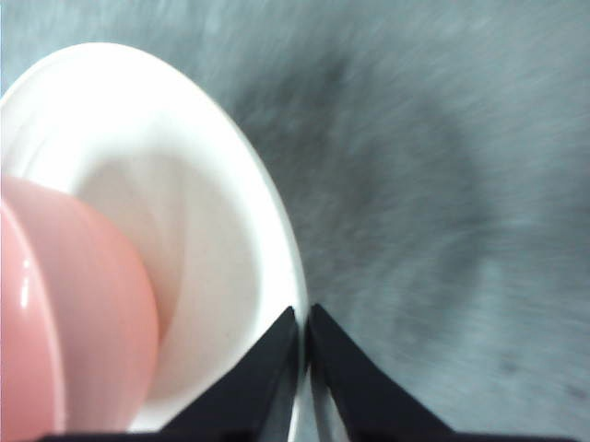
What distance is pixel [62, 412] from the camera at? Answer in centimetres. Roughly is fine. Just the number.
11
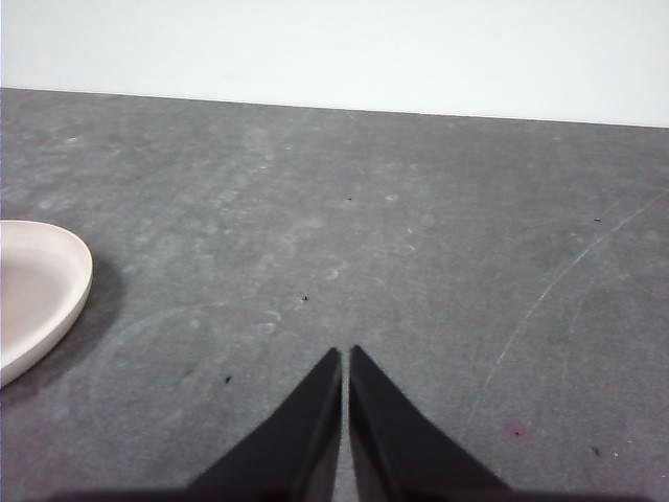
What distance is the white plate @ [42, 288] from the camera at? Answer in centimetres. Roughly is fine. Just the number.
34
